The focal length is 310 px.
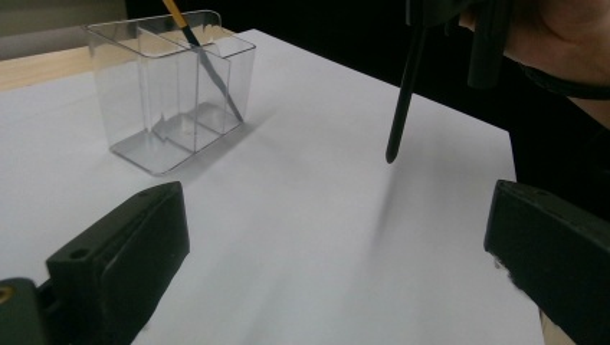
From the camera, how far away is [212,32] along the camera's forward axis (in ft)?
0.999

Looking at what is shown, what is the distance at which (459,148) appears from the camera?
0.429m

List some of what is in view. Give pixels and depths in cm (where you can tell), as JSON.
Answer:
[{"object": "container", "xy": [173, 92], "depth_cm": 22.2}, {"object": "hanging brush handle", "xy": [402, 92]}]

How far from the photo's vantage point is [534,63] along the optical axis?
25.9 centimetres

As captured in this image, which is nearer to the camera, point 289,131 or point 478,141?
point 289,131

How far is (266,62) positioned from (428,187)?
31.3 centimetres

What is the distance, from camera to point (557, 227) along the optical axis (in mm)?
61

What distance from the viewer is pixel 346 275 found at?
228mm

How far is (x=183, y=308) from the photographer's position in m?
0.182

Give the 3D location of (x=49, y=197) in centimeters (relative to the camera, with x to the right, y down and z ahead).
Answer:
(-17.8, 1.7, 21.5)

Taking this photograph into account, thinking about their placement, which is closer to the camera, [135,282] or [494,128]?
[135,282]

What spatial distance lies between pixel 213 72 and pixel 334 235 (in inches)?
6.48

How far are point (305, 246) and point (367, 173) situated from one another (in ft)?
0.418

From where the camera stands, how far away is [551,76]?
0.266 m

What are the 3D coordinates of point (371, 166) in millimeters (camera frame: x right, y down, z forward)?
(73, -7, 345)

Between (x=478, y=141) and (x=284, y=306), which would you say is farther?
(x=478, y=141)

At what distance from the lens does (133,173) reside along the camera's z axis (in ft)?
0.825
